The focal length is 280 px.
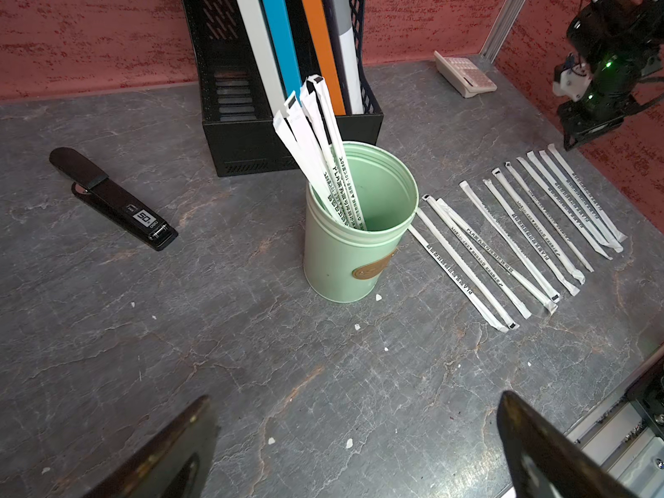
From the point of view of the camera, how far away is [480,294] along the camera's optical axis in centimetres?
39.6

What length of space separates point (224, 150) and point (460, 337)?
40.1cm

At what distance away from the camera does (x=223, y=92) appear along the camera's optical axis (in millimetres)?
527

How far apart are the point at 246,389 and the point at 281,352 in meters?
0.048

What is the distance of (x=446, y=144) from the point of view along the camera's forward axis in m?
0.547

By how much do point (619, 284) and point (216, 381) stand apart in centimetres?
62.2

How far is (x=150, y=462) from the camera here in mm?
72

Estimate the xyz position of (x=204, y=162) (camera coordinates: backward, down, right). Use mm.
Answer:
(-454, -125, -193)

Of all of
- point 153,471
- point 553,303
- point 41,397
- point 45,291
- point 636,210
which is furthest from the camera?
point 636,210

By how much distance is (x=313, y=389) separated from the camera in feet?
1.053

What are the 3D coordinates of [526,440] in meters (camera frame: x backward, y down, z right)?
(-0.075, 0.050, 0.055)

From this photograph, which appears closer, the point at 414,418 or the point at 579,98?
the point at 414,418

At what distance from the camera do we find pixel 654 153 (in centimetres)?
53.2

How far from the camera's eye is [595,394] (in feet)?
1.140

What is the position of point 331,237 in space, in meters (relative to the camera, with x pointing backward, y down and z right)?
(-0.256, -0.010, 0.000)

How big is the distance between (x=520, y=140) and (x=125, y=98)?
29.82 inches

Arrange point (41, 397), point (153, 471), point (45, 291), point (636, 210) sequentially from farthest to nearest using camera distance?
point (636, 210)
point (45, 291)
point (41, 397)
point (153, 471)

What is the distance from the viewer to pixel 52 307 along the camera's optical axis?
33.6 centimetres

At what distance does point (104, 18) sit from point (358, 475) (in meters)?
0.673

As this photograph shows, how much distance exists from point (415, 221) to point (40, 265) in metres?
0.481

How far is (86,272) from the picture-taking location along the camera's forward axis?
0.357 metres

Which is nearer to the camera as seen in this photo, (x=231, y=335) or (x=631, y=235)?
(x=231, y=335)

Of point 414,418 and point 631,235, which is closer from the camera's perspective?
point 414,418
